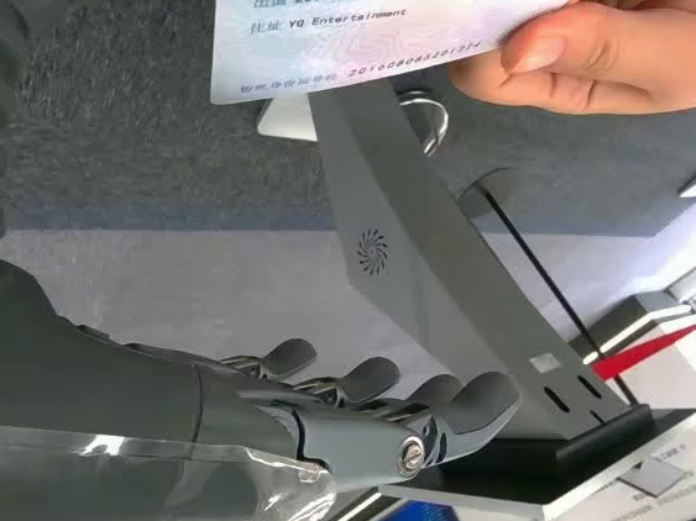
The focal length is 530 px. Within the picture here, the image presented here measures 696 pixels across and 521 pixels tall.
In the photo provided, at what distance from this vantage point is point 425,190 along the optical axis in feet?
3.69

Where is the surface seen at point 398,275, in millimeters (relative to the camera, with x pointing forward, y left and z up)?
(1004, -96, -29)

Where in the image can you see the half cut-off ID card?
(381,15)

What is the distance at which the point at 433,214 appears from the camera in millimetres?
1082

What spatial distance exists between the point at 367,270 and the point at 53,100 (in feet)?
2.37

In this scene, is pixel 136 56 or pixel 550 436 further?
pixel 136 56

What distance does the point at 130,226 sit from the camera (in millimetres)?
1451

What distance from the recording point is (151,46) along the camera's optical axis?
107.3 centimetres

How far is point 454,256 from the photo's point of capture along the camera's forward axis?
101.7 centimetres

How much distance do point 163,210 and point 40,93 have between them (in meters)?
0.46

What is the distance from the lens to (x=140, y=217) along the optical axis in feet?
4.74

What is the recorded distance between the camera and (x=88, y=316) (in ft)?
5.50

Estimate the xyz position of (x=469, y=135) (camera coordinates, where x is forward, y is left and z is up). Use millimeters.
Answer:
(1793, -411, 424)

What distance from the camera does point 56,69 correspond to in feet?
3.38

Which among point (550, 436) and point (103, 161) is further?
point (103, 161)

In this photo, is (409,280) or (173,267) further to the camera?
(173,267)

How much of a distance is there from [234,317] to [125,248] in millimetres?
646

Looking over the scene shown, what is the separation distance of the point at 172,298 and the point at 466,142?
1.13 meters
